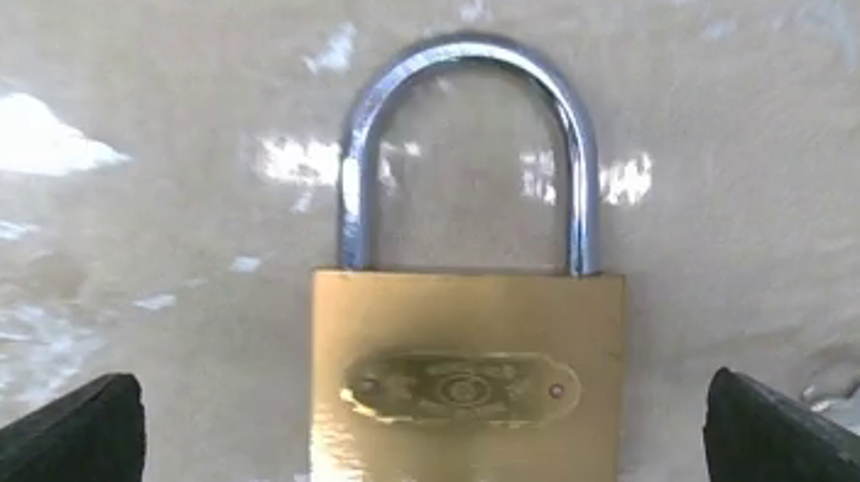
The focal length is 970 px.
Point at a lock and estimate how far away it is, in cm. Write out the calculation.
Pixel: (469, 387)
Opposite edges: (339, 266), (613, 274)
Size in pixels = sqrt((613 - 339)^2 + (274 - 266)^2) = 274 px
Physical size ≈ 5.9 cm
Distance from the camera = focal length * physical size / size in pixels = 970 * 5.9 / 274 = 20.9 cm
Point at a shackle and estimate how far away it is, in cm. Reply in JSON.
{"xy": [442, 55], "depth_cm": 20.7}
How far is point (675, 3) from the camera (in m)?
0.211
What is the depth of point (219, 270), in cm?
21.8
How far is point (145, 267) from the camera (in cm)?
21.9
